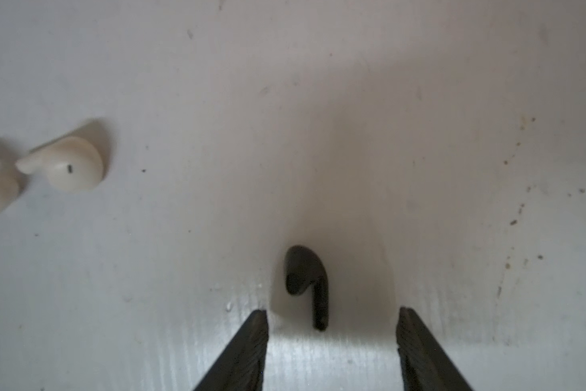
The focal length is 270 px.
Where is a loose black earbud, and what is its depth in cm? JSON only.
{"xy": [307, 279], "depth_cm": 10.1}
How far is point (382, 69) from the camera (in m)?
0.098
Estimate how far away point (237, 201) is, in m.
0.101
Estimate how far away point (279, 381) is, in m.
0.108
